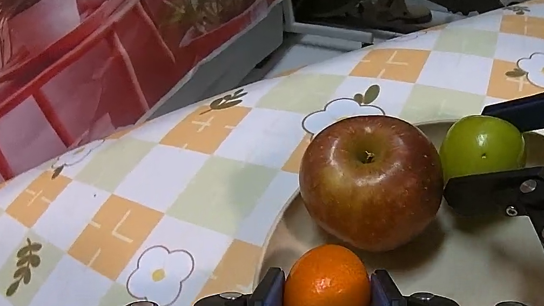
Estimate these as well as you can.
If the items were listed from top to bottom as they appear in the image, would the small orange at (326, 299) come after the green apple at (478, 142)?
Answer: Yes.
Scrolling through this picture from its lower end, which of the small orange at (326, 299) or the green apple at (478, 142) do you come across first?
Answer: The small orange.
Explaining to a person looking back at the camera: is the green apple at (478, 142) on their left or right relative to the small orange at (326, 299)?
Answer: Left.
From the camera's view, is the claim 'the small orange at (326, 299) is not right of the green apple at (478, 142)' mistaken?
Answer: No.
